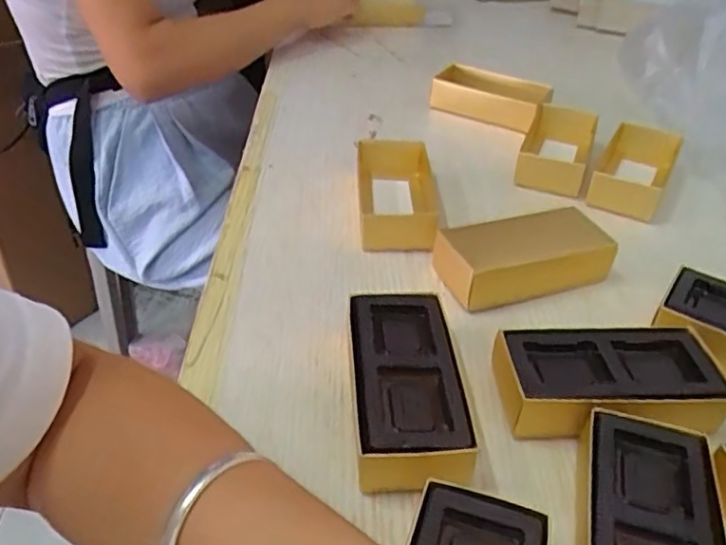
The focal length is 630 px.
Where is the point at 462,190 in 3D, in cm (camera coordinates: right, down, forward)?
(9.4, -7.7, 58.9)

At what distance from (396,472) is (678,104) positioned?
519 mm

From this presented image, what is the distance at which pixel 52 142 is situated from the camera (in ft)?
2.942

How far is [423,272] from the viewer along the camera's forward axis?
1.499 feet

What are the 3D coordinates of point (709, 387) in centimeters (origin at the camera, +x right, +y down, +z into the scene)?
(17.5, 5.8, 31.4)

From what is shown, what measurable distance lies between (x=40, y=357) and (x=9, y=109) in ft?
3.144

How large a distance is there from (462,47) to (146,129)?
0.455 meters

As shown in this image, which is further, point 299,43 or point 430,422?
point 299,43

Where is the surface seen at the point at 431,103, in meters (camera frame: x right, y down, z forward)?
(0.072, -0.179, 0.665)

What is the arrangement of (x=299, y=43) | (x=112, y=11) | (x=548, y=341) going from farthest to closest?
(x=299, y=43)
(x=112, y=11)
(x=548, y=341)

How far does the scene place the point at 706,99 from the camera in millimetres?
589

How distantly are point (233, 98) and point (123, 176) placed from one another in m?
0.196

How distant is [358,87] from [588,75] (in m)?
0.404

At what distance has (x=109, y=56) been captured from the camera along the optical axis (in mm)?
689

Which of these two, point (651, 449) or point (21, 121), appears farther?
point (21, 121)

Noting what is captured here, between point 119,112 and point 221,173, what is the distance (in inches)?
6.08

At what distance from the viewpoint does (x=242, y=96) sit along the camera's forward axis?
0.925m

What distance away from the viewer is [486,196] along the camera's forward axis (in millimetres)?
577

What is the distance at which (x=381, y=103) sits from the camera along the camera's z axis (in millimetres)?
677

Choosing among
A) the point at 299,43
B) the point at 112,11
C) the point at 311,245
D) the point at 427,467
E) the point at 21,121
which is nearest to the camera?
the point at 427,467

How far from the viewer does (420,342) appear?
1.142 ft

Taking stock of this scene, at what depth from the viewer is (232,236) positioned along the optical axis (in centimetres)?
47.0

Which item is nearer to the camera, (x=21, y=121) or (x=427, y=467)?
(x=427, y=467)
